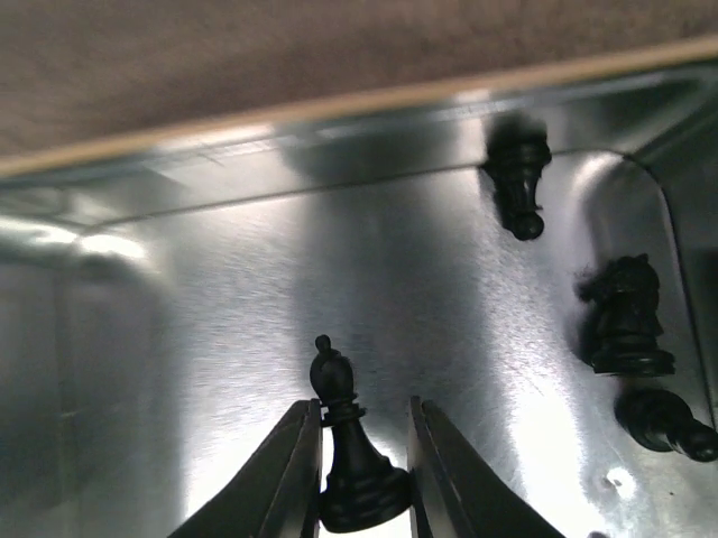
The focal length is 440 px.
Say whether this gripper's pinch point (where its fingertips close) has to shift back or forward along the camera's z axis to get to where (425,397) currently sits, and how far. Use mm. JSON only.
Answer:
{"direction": "forward", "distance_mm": 28}

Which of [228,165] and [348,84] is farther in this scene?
[348,84]

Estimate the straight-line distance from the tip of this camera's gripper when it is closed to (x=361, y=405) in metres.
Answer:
0.030

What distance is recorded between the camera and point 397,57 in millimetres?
136

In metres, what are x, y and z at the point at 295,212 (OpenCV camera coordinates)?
(-0.018, -0.017, 0.132)

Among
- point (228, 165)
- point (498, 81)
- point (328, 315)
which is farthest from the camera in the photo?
point (328, 315)

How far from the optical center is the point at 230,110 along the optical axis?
0.141 metres

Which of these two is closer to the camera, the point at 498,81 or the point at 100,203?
the point at 498,81

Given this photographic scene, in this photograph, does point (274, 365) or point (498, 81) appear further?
point (274, 365)

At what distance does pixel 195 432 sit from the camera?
0.130m

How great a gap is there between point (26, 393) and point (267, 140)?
121mm

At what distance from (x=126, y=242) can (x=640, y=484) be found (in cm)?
16.3

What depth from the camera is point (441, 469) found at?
0.064m

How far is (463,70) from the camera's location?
134 millimetres

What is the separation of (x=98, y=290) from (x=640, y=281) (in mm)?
157

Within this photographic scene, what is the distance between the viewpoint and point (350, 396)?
0.311 feet

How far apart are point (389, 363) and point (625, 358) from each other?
59mm

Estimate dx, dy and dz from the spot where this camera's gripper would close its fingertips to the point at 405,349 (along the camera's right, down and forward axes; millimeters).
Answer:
(12, -11, 30)

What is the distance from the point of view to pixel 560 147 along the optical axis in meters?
0.118

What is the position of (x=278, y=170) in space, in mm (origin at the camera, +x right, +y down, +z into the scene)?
(-20, -25, 111)

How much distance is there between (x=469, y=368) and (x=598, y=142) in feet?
0.232

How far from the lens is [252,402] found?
12.9 cm

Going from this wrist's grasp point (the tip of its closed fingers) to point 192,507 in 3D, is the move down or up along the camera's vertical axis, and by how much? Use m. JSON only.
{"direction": "down", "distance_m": 0.036}

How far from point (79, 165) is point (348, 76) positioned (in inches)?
3.25

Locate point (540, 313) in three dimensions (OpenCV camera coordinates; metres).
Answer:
(0.051, 0.012, 0.122)

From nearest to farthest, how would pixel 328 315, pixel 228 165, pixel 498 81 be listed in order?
pixel 498 81
pixel 228 165
pixel 328 315

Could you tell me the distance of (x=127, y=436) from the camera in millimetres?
132
